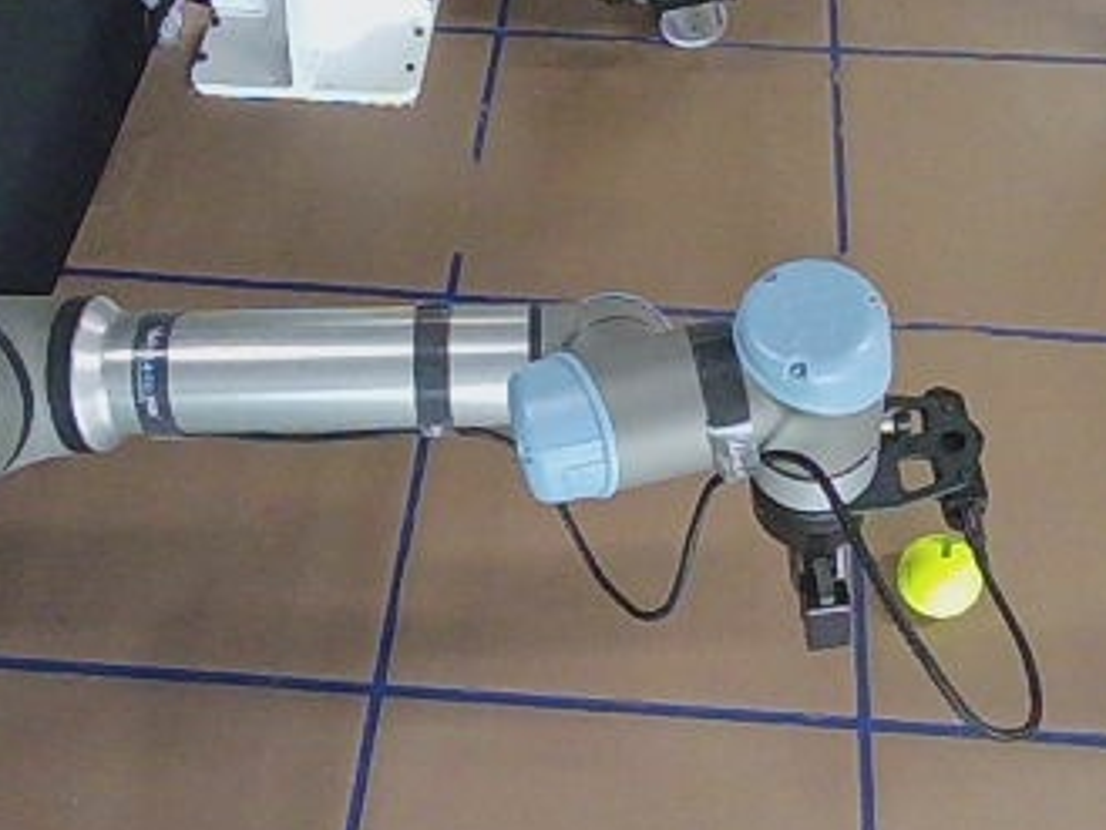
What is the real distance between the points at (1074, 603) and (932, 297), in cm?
33.7
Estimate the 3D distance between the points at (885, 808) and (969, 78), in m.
0.84
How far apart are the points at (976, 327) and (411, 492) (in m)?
0.57
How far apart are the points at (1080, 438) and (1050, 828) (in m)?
0.36
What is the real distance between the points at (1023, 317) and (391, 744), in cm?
72.4
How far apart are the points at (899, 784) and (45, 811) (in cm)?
66.7
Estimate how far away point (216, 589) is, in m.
1.07
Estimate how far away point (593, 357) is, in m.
0.63
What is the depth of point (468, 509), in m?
1.11
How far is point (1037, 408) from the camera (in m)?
1.18
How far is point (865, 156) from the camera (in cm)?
136.6
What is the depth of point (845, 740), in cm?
99.8
